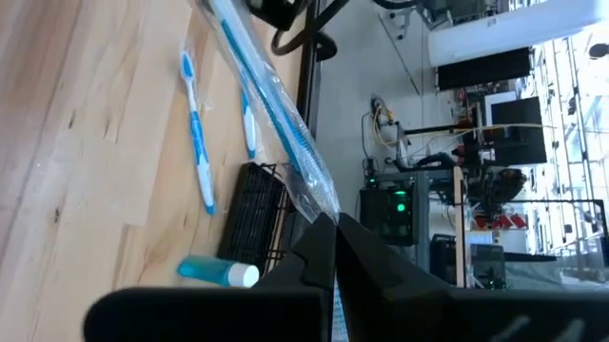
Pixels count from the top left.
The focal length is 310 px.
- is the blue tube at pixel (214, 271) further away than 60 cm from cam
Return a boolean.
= false
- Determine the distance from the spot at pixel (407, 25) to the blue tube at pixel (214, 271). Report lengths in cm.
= 501.1
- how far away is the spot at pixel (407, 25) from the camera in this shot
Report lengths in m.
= 4.492
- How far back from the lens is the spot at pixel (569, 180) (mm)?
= 3509
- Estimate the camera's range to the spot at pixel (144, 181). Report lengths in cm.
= 30.0
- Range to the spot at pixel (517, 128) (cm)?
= 293.5
